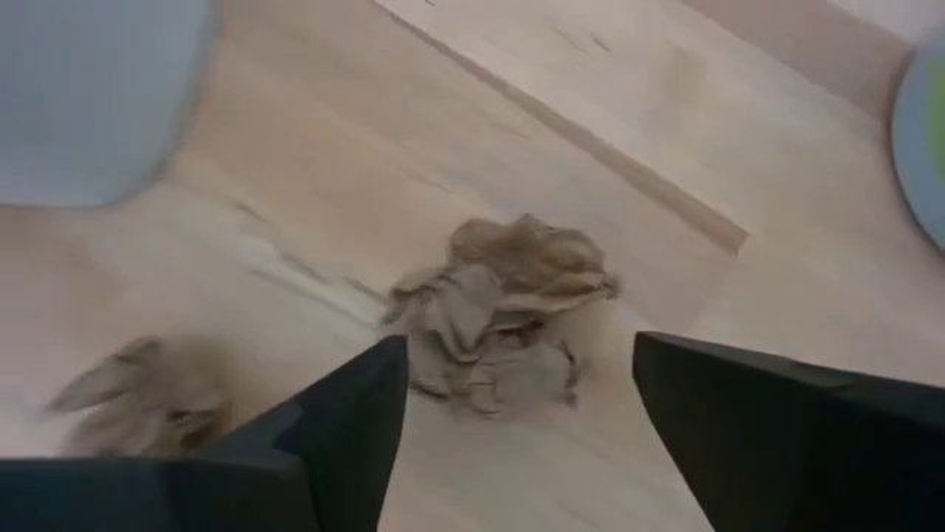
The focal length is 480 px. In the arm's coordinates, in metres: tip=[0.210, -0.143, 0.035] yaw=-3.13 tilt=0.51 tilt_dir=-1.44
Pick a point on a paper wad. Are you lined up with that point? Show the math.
Paper wad: at (495, 308)
Where the gripper would land: (517, 347)
Gap right in the picture ≈ -0.007 m
Gap up in the picture ≈ 0.012 m
Picture right, in the arm's axes = (cos(yaw), sin(yaw)) = (cos(-3.13), sin(-3.13)) = (-1.000, -0.012)
Picture up, in the arm's axes = (-sin(yaw), cos(yaw)) = (0.012, -1.000)
Move = gap right * picture right + gap up * picture up = -0.007 * (-1.000, -0.012) + 0.012 * (0.012, -1.000) = (0.007, -0.012) m
New position = tip + move = (0.210, -0.143) + (0.007, -0.012) = (0.217, -0.155) m
Distance to move = sqrt(0.007^2 + (-0.012)^2) = 0.014 m
Lined up (within 0.02 m)? 0.014 < 0.02, so yes
